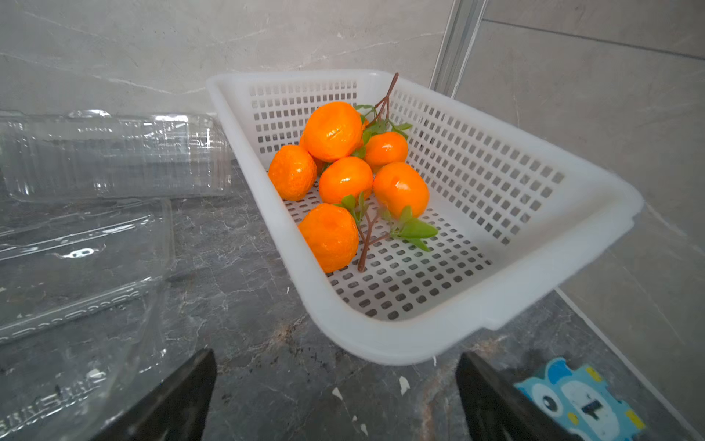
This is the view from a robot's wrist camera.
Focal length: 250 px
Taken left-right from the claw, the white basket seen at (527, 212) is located 18 cm to the right.
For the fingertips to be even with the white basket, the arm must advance 15 cm.
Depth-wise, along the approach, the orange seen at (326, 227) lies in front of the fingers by 12 cm.
